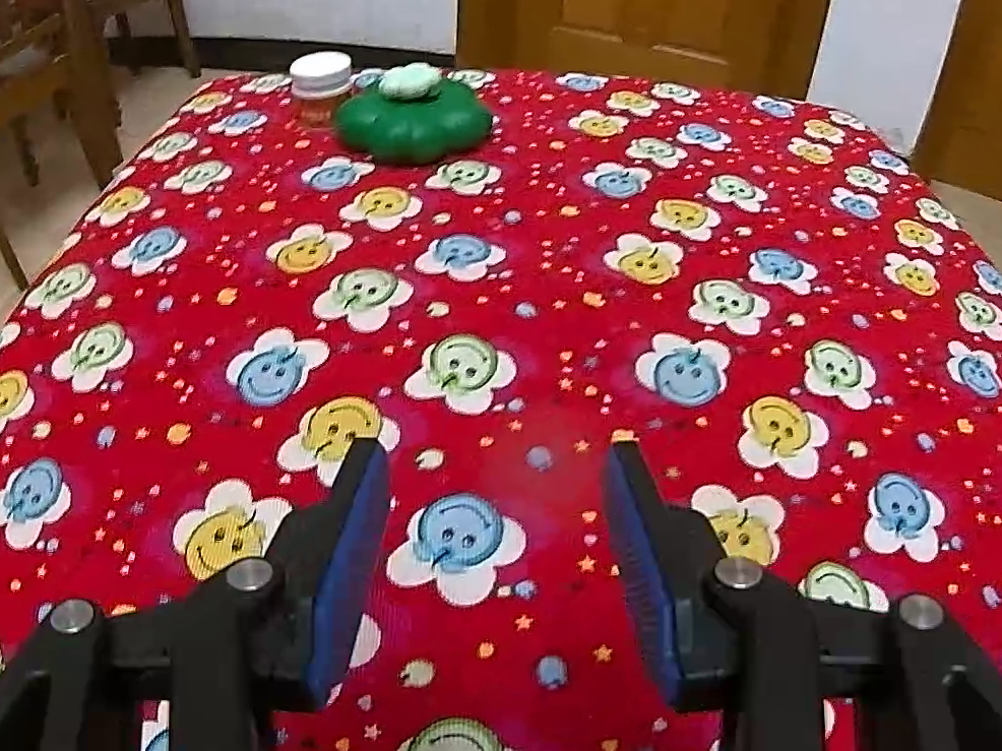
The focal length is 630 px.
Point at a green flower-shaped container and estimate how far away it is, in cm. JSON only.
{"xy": [423, 129], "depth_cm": 35.0}
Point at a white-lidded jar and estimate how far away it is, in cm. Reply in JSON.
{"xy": [321, 79], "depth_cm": 36.5}
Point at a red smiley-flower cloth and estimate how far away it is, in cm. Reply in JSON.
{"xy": [716, 276], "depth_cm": 28.6}
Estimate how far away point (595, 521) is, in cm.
18.6
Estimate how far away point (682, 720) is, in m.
0.136
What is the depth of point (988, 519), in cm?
17.8
